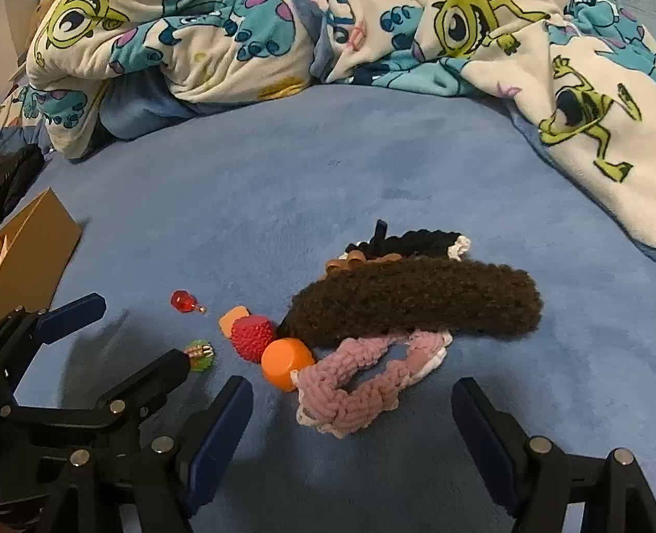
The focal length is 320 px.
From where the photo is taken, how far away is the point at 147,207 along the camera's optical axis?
0.304 metres

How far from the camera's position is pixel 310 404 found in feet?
0.377

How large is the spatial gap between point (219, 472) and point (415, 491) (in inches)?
3.27

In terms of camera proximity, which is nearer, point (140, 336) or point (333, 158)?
point (140, 336)

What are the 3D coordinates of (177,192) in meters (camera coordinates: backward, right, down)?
(-0.307, -0.162, -0.081)

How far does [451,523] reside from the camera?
0.091 meters

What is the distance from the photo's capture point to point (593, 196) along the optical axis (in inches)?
7.38

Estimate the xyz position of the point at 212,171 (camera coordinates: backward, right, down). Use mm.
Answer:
(-318, -126, -104)

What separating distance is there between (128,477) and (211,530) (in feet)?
0.266

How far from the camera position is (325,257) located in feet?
0.661

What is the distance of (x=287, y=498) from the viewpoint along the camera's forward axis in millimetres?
113

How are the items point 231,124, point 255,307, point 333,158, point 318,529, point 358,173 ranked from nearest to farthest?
point 318,529 < point 255,307 < point 358,173 < point 333,158 < point 231,124

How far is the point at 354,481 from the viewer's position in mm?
114

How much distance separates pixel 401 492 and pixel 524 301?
100 mm

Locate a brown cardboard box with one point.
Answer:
(21, 262)

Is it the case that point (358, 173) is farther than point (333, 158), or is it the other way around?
point (333, 158)

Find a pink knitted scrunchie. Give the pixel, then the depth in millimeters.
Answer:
(357, 391), 123 millimeters

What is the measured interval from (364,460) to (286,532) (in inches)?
1.98

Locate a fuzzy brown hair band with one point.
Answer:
(414,300)

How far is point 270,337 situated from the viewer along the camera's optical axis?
0.156m
